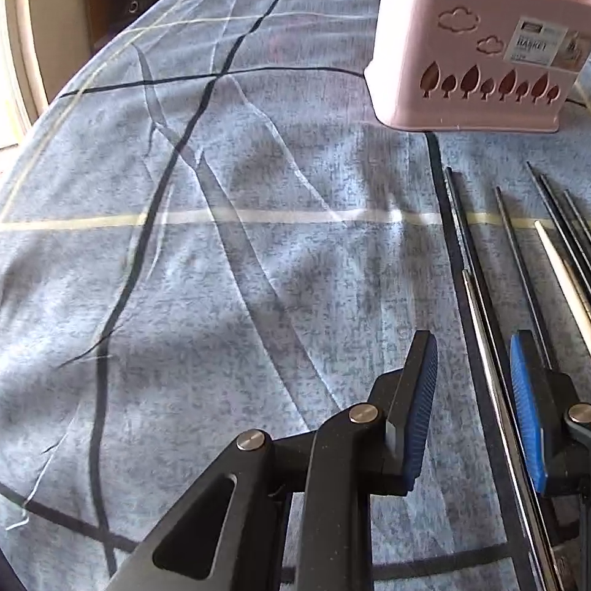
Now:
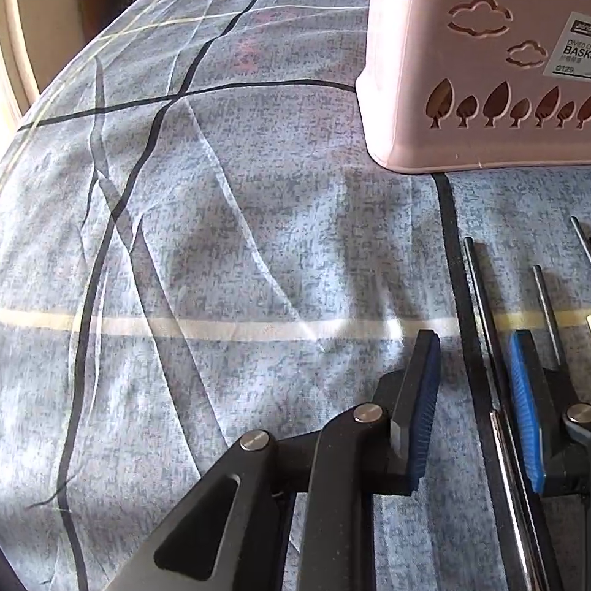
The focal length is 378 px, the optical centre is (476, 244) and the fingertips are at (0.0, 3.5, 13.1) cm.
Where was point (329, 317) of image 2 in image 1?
[351, 208]
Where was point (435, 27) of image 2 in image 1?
[428, 26]
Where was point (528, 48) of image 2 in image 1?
[491, 41]
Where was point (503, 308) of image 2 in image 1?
[473, 209]
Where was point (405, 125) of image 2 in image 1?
[405, 94]
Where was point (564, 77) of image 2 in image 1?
[519, 62]
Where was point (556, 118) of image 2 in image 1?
[515, 94]
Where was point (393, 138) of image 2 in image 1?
[396, 104]
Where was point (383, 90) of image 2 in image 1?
[389, 69]
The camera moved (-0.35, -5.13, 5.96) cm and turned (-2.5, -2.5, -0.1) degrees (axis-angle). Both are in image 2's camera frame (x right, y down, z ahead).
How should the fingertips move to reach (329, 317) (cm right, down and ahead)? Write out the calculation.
Same point in image 1: (351, 208)
Lens distortion: small
Without the rotation = (351, 208) rotated by (2.5, 2.5, 0.1) degrees = (369, 192)
Parallax in y = 192 − 317 = -125 px
Pixels from centre = 192 − 244 = -52 px
Depth = (focal length × move down − pixels from centre × move ahead) ÷ parallax = (378 × (-5.13) − (-52) × 5.96) ÷ (-125) = (-1939.14 − (-309.92)) ÷ (-125) = -1629.22 ÷ (-125) = 13.0 cm
Right of the camera ≈ -5.4 cm
Down from the camera ≈ 2.7 cm
Offset = (right, down, depth) − fingertips = (-5.4, 2.7, 13.0) − (0.0, 3.5, 13.1) = (-5.4, -0.8, -0.1) cm
Would closing now pinch that exact spot? no
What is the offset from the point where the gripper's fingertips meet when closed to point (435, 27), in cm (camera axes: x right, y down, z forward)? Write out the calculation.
Same point in image 1: (428, 26)
Lens distortion: too large to triangulate
Depth ≈ 12.3 cm
Right of the camera ≈ -1.5 cm
Down from the camera ≈ -8.0 cm
Offset = (right, down, depth) − fingertips = (-1.5, -8.0, 12.3) − (0.0, 3.5, 13.1) = (-1.5, -11.5, -0.8) cm
Would closing now pinch that exact spot? no
